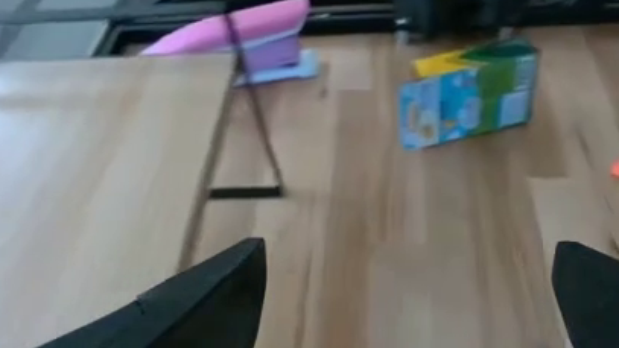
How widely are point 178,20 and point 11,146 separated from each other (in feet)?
1.126

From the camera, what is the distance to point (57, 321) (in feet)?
0.713

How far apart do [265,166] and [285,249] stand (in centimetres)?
9.1

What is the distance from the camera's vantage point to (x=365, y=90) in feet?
1.619

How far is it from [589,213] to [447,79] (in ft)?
0.507

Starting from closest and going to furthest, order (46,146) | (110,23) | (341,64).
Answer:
(46,146)
(341,64)
(110,23)

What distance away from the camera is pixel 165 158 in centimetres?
26.7

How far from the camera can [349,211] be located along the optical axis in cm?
40.6

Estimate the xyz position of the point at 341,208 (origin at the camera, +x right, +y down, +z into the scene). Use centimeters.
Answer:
(2.8, 2.9, 40.9)

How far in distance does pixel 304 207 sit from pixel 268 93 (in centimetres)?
15.1

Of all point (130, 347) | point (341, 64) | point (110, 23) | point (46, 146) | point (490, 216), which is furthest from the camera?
point (110, 23)

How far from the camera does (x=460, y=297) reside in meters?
0.342

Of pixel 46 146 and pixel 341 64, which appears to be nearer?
pixel 46 146

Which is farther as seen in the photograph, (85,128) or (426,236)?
(426,236)

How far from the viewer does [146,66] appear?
319 mm

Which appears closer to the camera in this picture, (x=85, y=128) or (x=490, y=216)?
(x=85, y=128)

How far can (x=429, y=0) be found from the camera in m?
0.324

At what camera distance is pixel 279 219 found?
1.357 feet

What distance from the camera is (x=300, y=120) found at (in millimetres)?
481

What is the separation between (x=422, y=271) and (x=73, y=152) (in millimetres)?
239

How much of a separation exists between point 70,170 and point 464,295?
260 millimetres

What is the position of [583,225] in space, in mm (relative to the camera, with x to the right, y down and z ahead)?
(212, 40, 357)

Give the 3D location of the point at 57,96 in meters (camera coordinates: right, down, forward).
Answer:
(-0.148, -0.046, 0.314)
